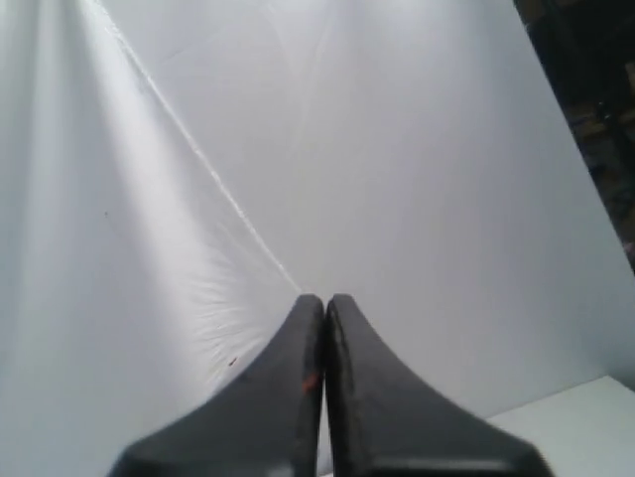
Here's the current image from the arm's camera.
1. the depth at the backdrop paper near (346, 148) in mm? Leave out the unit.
661
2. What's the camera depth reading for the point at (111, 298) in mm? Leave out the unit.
647
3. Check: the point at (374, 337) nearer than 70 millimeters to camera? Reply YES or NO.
NO
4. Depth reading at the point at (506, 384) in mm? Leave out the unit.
688
